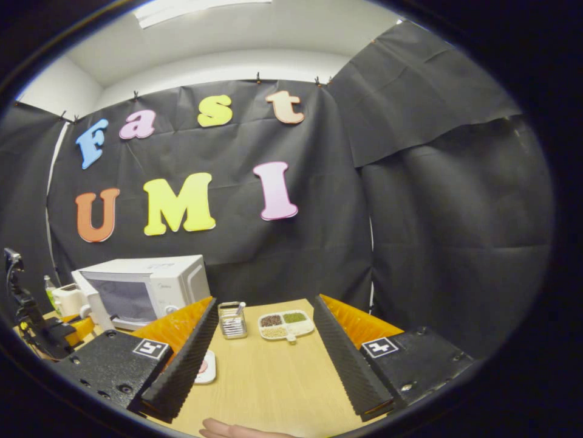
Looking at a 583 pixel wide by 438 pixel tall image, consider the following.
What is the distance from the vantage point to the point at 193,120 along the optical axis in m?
0.801

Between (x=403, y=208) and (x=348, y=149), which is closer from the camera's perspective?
(x=403, y=208)

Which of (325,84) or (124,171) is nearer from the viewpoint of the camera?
(124,171)

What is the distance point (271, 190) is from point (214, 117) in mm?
547

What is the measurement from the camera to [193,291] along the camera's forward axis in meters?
0.479

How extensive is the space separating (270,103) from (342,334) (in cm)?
115.0

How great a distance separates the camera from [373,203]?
2.749 ft

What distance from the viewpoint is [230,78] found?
87.8 cm

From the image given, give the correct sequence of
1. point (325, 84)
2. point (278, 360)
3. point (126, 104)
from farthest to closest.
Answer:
1. point (325, 84)
2. point (126, 104)
3. point (278, 360)

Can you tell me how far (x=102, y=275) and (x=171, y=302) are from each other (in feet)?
0.910

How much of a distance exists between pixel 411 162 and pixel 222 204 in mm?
805

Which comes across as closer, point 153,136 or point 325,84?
point 153,136

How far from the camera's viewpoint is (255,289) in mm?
785

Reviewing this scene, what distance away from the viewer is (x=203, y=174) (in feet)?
2.615

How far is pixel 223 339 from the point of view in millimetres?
444

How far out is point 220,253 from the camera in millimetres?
771

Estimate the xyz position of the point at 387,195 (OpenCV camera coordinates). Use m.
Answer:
(0.411, -0.112, 0.752)

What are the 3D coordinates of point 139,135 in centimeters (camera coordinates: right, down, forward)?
(-78.4, -52.8, 70.6)

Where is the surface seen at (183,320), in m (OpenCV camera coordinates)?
(-0.065, 0.073, 0.092)

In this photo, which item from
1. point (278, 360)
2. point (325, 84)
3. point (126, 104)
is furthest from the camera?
point (325, 84)

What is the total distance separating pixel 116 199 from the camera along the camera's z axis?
2.157 ft

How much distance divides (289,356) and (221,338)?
0.223 m

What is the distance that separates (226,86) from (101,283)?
1307mm
